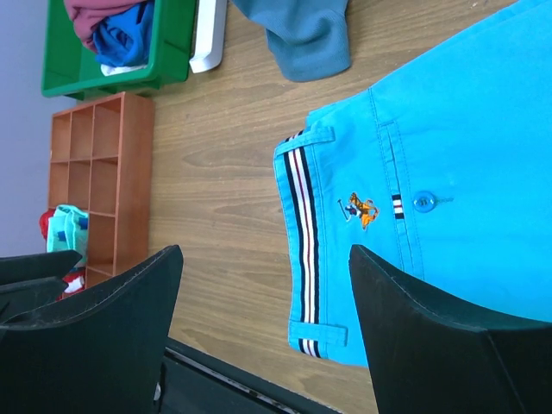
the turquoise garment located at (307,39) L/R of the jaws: right
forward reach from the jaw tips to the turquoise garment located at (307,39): 23.3 cm
